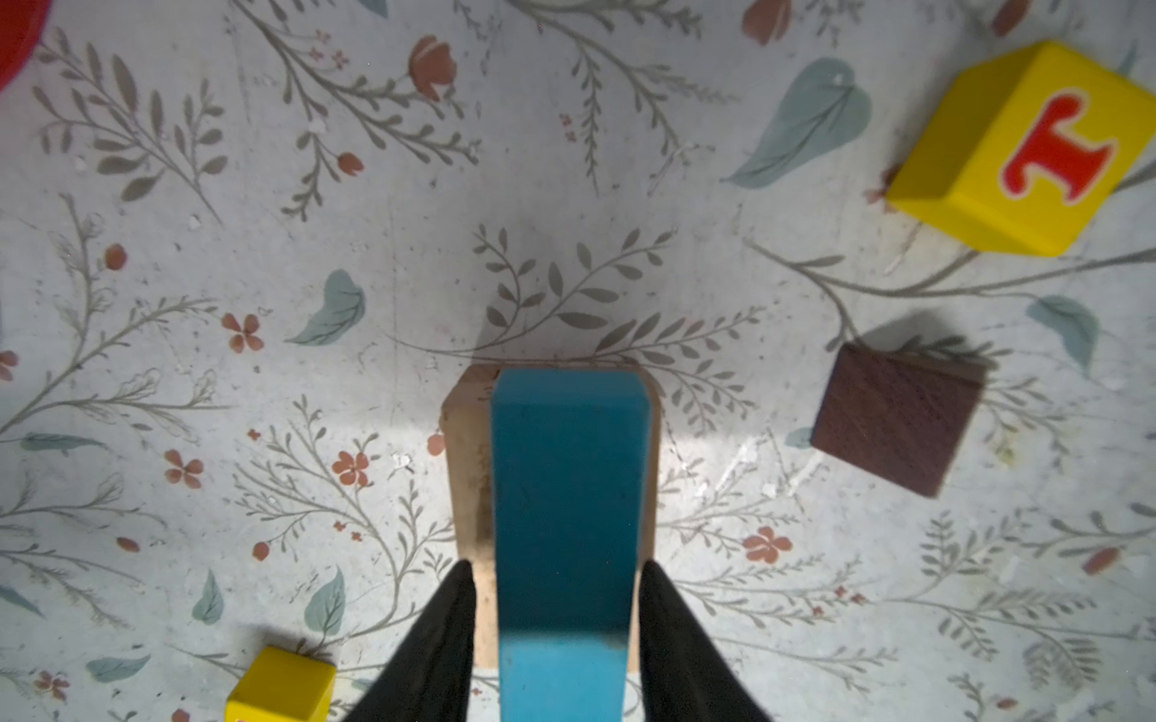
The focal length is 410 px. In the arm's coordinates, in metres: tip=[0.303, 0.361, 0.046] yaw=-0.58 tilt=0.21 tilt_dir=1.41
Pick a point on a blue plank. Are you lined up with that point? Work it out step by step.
Blue plank: pixel (566, 475)
Where the gripper would land: (552, 585)
Offset right in the picture ≈ 0.003 m
Offset up in the picture ≈ 0.032 m
Picture right, in the arm's axes = (cos(yaw), sin(yaw)) = (cos(-0.58), sin(-0.58)) = (0.836, -0.548)
Picture up, in the arm's axes = (-sin(yaw), cos(yaw)) = (0.548, 0.836)
Move = offset right × picture right + offset up × picture up = 0.003 × (0.836, -0.548) + 0.032 × (0.548, 0.836) = (0.020, 0.025) m
Goal = tip + move = (0.303, 0.361) + (0.020, 0.025) = (0.323, 0.386) m
Distance to move = √(0.020² + 0.025²) = 0.032 m
Lined up (within 0.02 m)? 0.032 ≥ 0.02, so no
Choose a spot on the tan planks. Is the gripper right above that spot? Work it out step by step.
Tan planks: pixel (470, 475)
Where the gripper would land: (552, 585)
Offset right in the picture ≈ -0.020 m
Offset up in the picture ≈ 0.023 m
Picture right, in the arm's axes = (cos(yaw), sin(yaw)) = (cos(-0.58), sin(-0.58)) = (0.836, -0.548)
Picture up, in the arm's axes = (-sin(yaw), cos(yaw)) = (0.548, 0.836)
Move = offset right × picture right + offset up × picture up = -0.020 × (0.836, -0.548) + 0.023 × (0.548, 0.836) = (-0.004, 0.030) m
Goal = tip + move = (0.303, 0.361) + (-0.004, 0.030) = (0.299, 0.391) m
Distance to move = √((-0.004)² + 0.030²) = 0.030 m
Lined up (within 0.02 m)? 0.030 ≥ 0.02, so no
